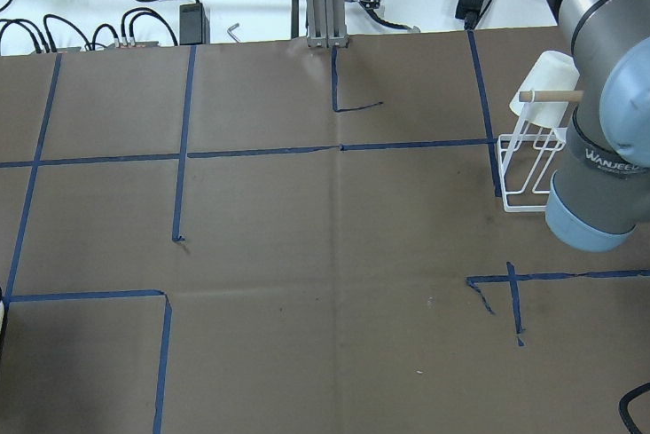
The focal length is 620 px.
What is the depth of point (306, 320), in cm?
86.5
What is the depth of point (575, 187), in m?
0.516
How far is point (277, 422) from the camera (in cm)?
80.6
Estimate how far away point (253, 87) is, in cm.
104.3
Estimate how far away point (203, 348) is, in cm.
86.1
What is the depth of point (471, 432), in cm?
79.1
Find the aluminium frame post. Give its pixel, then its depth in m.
(325, 0), 0.981 m
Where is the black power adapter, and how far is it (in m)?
(194, 24), 1.200 m
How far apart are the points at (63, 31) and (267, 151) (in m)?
0.570
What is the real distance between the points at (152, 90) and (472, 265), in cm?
61.1
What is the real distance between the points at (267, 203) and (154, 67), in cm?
35.7
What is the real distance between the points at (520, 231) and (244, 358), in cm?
44.0
